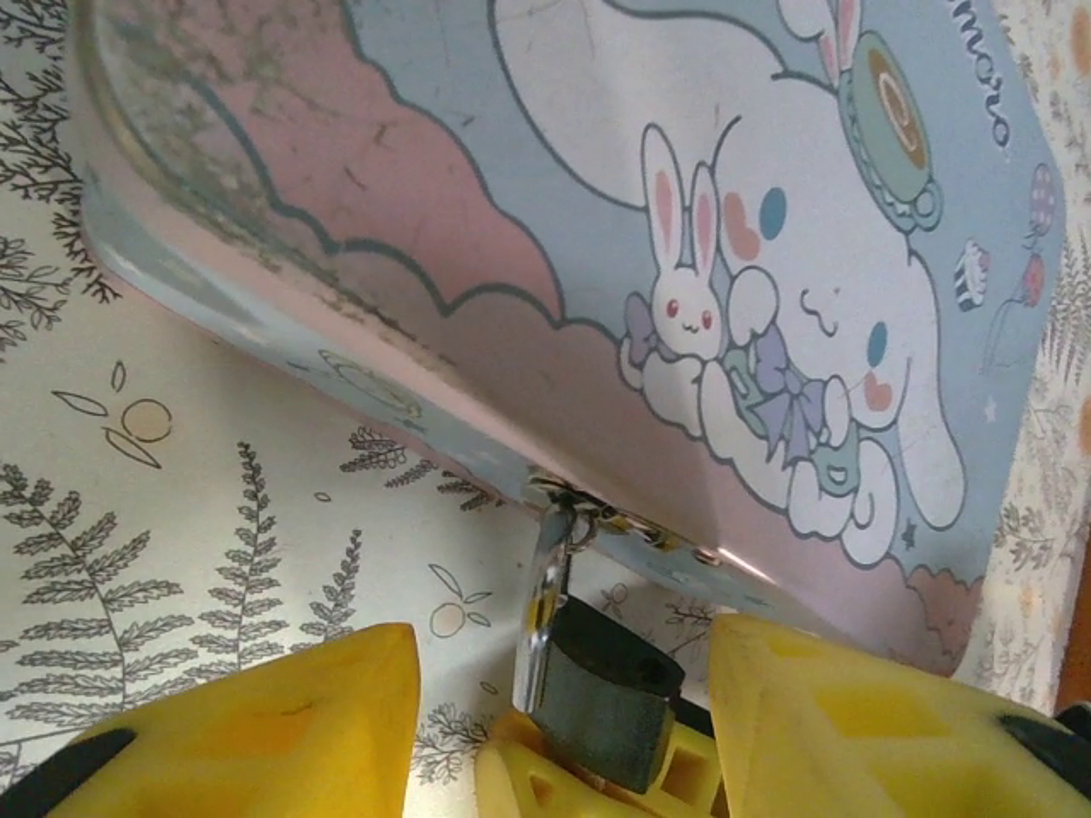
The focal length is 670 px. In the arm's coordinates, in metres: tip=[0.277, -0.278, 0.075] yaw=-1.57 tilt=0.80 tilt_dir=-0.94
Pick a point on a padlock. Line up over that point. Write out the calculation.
Padlock: pixel (614, 684)
Spot straight below the gripper: (385, 574)
Gap right in the picture: about 0.020 m
Gap up in the picture: about -0.013 m
Picture right, in the arm's axes = (cos(yaw), sin(yaw)) = (cos(-1.57), sin(-1.57)) = (0.001, -1.000)
Picture up, in the arm's axes = (-sin(yaw), cos(yaw)) = (1.000, 0.001)
Move = gap right * picture right + gap up * picture up = 0.020 * (0.001, -1.000) + (-0.013) * (1.000, 0.001) = (-0.013, -0.020) m
New position = tip + move = (0.277, -0.278) + (-0.013, -0.020) = (0.264, -0.298) m
Distance to move = sqrt((-0.013)^2 + (-0.020)^2) = 0.024 m
Lined up before moving (within 0.02 m)? 0.024 >= 0.02, so no
